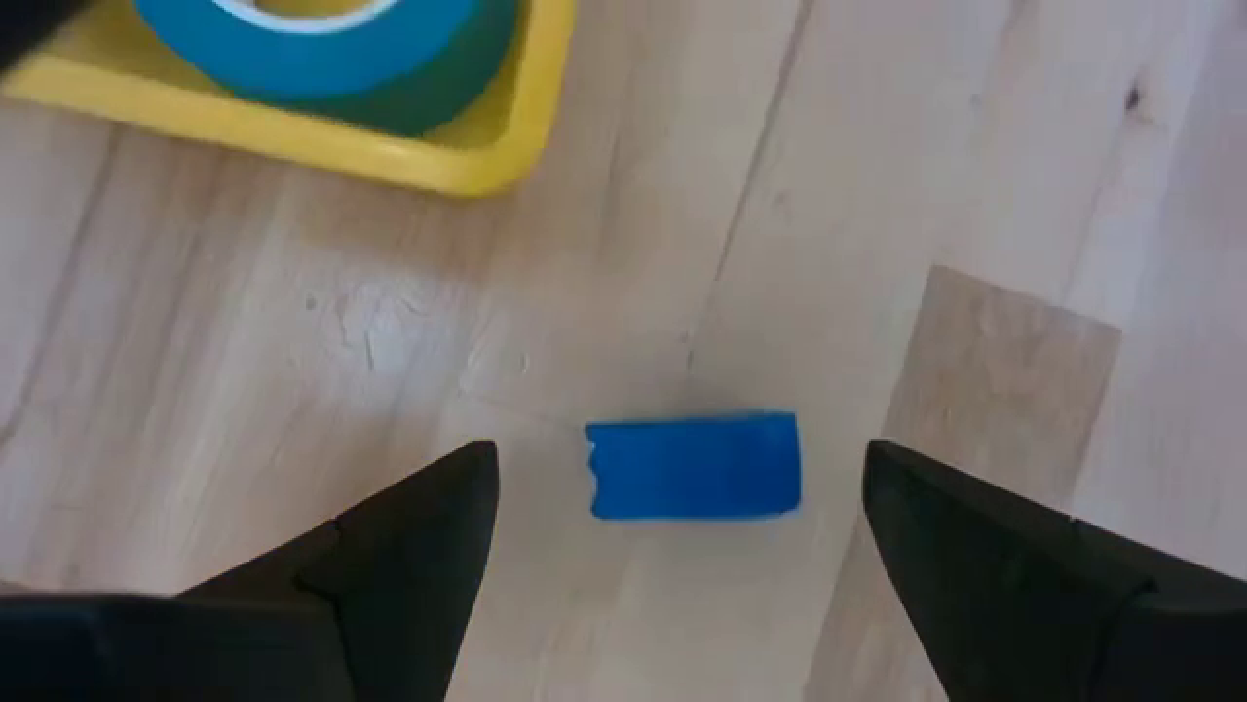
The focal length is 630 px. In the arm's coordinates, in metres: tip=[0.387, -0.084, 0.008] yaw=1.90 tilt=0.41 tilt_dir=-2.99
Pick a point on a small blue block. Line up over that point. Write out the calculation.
Small blue block: at (708, 467)
Going straight down, the gripper lands at: (685, 467)
Gap right in the picture ≈ 0.004 m
Gap up in the picture ≈ 0.001 m
Picture right, in the arm's axes = (cos(yaw), sin(yaw)) = (cos(1.90), sin(1.90)) = (-0.323, 0.946)
Picture up, in the arm's axes = (-sin(yaw), cos(yaw)) = (-0.946, -0.323)
Move = gap right · picture right + gap up · picture up = 0.004 · (-0.323, 0.946) + 0.001 · (-0.946, -0.323) = (-0.002, 0.003) m
New position = tip + move = (0.387, -0.084) + (-0.002, 0.003) = (0.385, -0.081) m
Distance to move = √((-0.002)² + 0.003²) = 0.004 m
Lined up before the move (within 0.02 m)? 0.004 < 0.02, so yes
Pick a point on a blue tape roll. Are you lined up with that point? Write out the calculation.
Blue tape roll: at (382, 67)
Going straight down, the gripper lands at: (685, 467)
Gap right in the picture ≈ -0.049 m
Gap up in the picture ≈ 0.064 m
Picture right, in the arm's axes = (cos(yaw), sin(yaw)) = (cos(1.90), sin(1.90)) = (-0.323, 0.946)
Picture up, in the arm's axes = (-sin(yaw), cos(yaw)) = (-0.946, -0.323)
Move = gap right · picture right + gap up · picture up = -0.049 · (-0.323, 0.946) + 0.064 · (-0.946, -0.323) = (-0.045, -0.067) m
New position = tip + move = (0.387, -0.084) + (-0.045, -0.067) = (0.342, -0.151) m
Distance to move = √((-0.045)² + (-0.067)²) = 0.081 m
Lined up (within 0.02 m)? 0.081 ≥ 0.02, so no
